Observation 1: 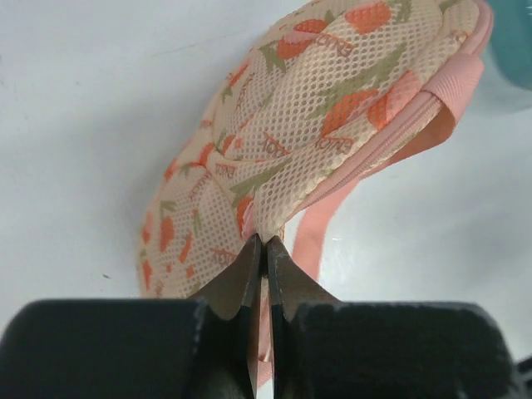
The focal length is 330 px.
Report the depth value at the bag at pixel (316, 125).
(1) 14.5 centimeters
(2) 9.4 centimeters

1

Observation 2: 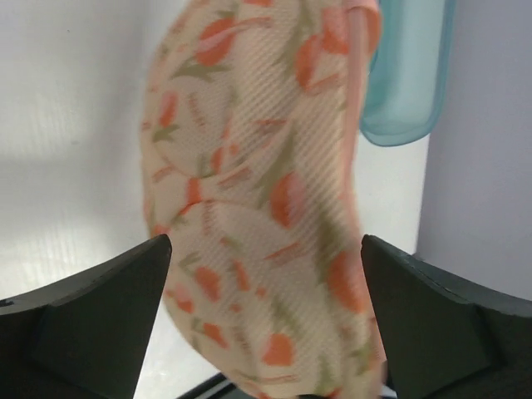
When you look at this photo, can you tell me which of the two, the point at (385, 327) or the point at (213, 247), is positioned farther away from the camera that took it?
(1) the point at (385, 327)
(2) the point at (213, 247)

2

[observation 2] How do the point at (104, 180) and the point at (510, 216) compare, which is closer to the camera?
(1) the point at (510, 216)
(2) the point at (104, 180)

2

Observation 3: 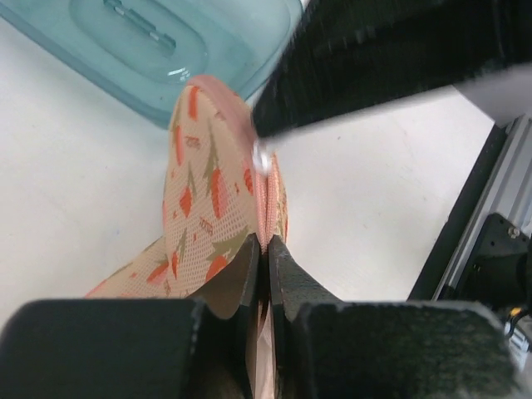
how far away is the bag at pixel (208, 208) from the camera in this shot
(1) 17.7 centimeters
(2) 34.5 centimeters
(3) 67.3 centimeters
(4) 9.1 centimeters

1

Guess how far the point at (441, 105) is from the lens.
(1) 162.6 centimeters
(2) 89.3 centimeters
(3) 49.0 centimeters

3

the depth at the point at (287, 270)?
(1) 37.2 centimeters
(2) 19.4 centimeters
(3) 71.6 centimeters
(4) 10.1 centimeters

4

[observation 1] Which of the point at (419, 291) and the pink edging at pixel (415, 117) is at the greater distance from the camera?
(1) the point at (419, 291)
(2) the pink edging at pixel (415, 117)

1

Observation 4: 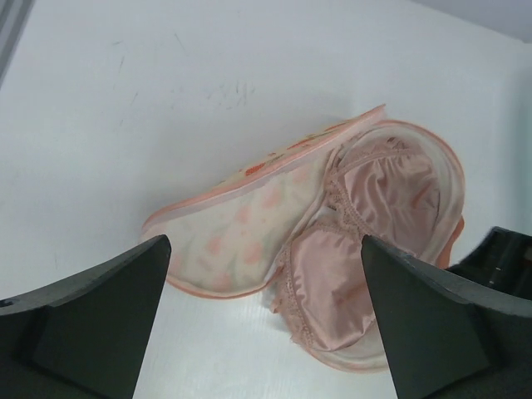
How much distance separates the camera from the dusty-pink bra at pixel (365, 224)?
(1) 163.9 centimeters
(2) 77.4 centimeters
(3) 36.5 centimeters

3

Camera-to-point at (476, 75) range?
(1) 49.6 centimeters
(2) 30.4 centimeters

1

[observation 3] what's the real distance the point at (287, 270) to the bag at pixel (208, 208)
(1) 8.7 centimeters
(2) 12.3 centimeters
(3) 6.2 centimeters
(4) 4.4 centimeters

1

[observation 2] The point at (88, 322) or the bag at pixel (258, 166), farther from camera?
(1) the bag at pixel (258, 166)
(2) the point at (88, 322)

1

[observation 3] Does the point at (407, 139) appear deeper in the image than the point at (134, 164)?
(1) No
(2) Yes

2

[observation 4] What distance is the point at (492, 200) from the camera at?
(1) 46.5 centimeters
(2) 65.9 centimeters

1

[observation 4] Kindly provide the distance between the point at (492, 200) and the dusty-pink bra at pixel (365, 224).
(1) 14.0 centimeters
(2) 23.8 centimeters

2

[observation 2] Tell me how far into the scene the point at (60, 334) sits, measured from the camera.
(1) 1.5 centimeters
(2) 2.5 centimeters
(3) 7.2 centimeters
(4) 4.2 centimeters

3

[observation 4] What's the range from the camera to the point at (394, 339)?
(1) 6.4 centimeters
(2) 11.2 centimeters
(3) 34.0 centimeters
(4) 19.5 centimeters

2

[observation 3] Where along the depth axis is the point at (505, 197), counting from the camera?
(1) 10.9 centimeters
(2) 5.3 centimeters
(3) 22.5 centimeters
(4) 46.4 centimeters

4

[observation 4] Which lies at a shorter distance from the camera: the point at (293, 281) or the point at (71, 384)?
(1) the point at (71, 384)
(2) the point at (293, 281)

1

